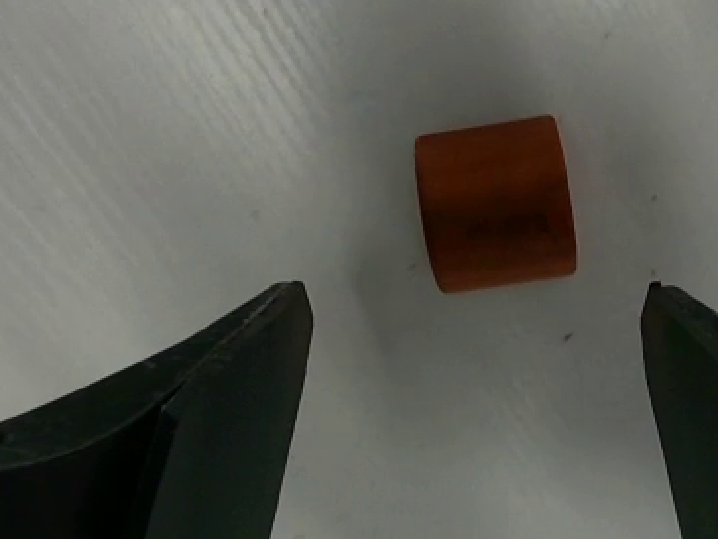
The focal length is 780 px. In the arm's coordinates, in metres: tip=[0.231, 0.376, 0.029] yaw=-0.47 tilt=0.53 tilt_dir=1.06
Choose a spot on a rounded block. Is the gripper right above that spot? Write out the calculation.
Rounded block: at (496, 203)
Where the gripper would land: (471, 280)
Offset right in the image ≈ 0.006 m
Offset up in the image ≈ 0.017 m
Image right, in the arm's axes = (cos(yaw), sin(yaw)) = (cos(-0.47), sin(-0.47)) = (0.892, -0.453)
Image up, in the arm's axes = (-sin(yaw), cos(yaw)) = (0.453, 0.892)
Move = offset right · image right + offset up · image up = 0.006 · (0.892, -0.453) + 0.017 · (0.453, 0.892) = (0.013, 0.012) m
Target = tip + move = (0.231, 0.376) + (0.013, 0.012) = (0.244, 0.388) m
Length of the move = √(0.013² + 0.012²) = 0.018 m
Lined up (within 0.02 m)? 0.018 < 0.02, so yes
